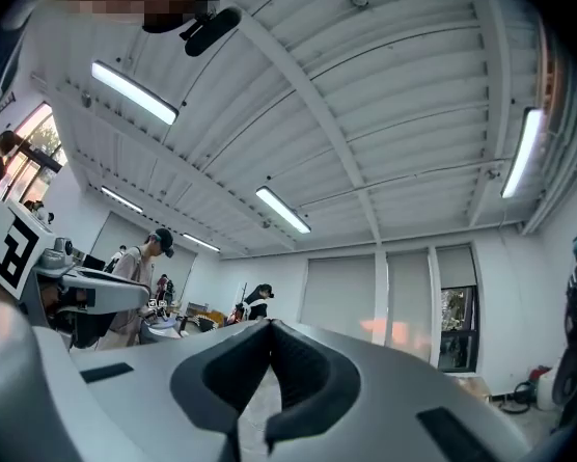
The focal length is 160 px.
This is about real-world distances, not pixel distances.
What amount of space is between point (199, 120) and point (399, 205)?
2924 mm

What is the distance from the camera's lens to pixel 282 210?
224.0 centimetres

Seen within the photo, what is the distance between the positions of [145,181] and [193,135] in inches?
76.27

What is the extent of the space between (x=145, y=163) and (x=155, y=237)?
82.82 inches

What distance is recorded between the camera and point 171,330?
1.100 m

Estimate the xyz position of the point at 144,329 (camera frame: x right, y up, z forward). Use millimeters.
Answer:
(-1207, -820, 860)

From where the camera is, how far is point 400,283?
2498 mm

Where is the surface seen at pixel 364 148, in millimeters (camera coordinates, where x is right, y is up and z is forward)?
(849, 912, 1584)

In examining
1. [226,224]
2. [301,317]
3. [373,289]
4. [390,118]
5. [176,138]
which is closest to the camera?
[390,118]

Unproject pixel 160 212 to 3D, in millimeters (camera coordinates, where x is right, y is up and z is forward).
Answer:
(-3066, 509, 3096)

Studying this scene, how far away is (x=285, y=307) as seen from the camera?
3.424 metres

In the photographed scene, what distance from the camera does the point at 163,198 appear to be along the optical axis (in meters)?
2.992

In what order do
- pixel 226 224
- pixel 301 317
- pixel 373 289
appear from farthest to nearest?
pixel 226 224 > pixel 301 317 > pixel 373 289

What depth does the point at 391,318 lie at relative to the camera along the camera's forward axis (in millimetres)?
2273

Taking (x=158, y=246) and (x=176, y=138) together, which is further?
(x=176, y=138)

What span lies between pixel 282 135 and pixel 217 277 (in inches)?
208.72

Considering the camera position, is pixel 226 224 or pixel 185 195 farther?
pixel 226 224

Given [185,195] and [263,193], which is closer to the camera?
[263,193]

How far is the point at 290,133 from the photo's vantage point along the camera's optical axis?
1.564 metres

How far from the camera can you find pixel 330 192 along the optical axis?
227.2cm

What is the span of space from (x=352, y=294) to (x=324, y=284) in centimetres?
66.2

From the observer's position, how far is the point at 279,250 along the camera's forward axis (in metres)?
4.228

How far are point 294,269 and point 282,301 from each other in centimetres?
84.8
